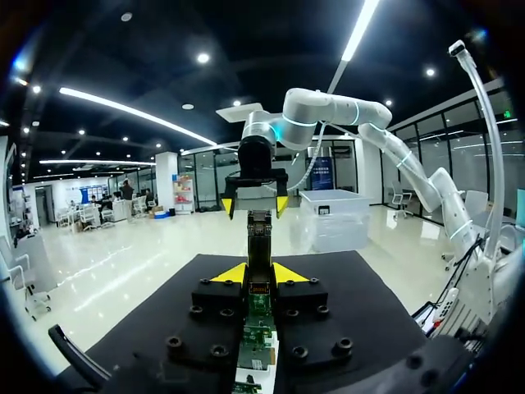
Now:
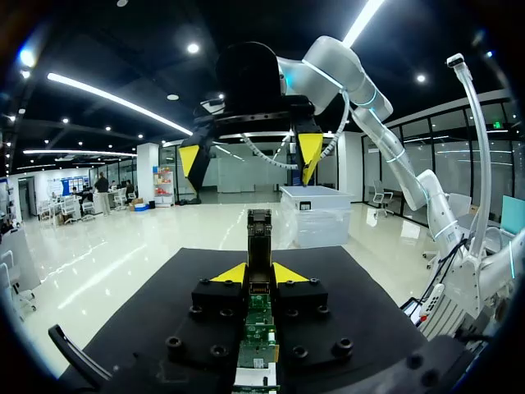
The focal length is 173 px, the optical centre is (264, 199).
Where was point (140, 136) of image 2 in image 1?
[158, 145]
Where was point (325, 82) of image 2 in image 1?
moved
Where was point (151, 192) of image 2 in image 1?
[171, 200]
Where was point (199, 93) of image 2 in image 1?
[215, 102]
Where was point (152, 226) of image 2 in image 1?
[172, 233]
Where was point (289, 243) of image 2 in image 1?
[308, 248]
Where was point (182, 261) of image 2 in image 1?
[195, 265]
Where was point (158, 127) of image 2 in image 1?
[176, 136]
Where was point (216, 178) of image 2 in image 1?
hidden
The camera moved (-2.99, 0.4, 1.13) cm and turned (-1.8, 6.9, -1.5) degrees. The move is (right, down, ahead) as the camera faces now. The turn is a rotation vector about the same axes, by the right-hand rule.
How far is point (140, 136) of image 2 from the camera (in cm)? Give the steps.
Same point in image 1: (158, 145)
Lens distortion: too large to triangulate
Estimated depth: about 433.3 cm
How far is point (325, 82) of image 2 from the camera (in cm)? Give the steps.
Same point in image 1: it moved, so can't triangulate
Estimated depth: about 25.7 cm
